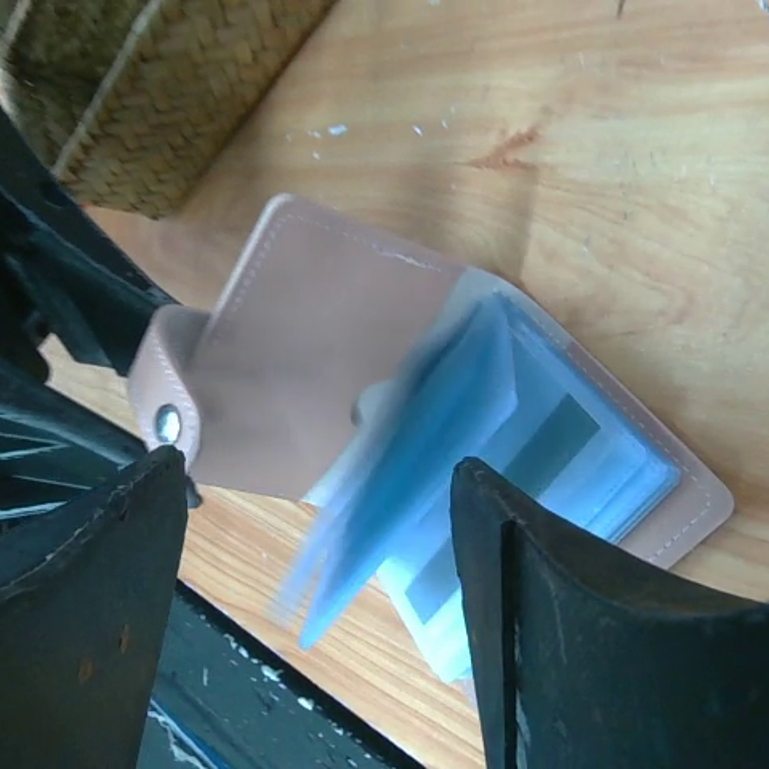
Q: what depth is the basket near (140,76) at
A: 24.4 centimetres
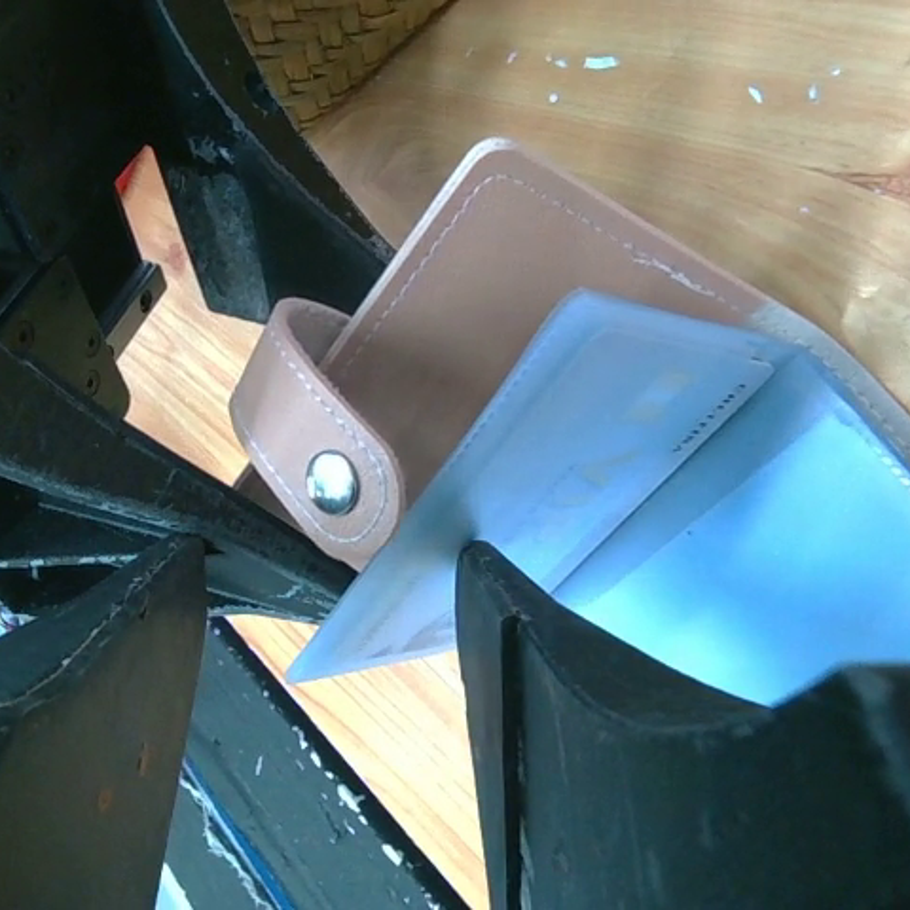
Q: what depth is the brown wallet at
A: 13.9 centimetres
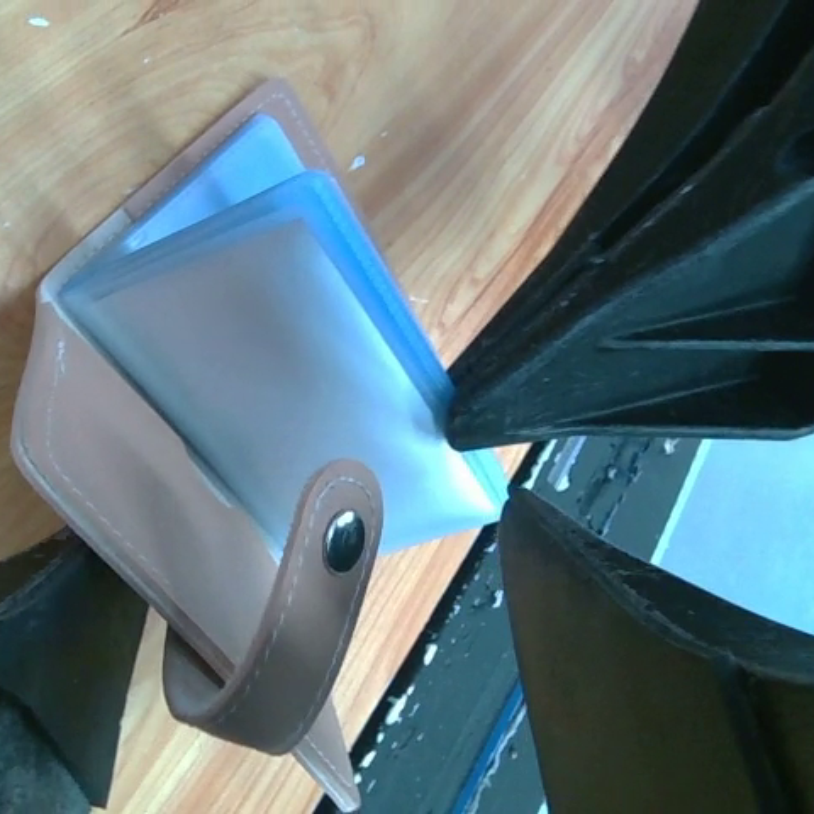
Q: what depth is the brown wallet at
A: 11.9 centimetres
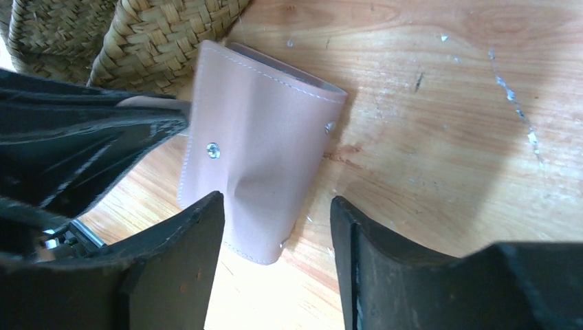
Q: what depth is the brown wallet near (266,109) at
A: 13.6 centimetres
